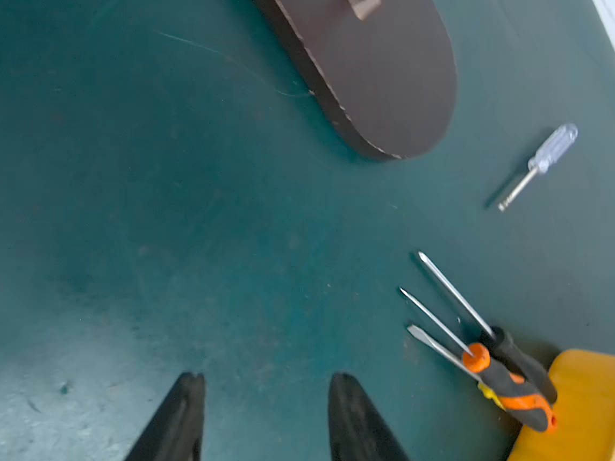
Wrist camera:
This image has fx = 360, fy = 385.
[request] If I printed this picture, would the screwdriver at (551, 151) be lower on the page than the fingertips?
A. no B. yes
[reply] A
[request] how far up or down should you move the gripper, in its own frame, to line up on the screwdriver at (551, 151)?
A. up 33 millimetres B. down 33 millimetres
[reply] B
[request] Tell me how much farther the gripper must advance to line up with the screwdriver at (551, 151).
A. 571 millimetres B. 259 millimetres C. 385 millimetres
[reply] B
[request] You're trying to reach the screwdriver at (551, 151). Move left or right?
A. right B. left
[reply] A
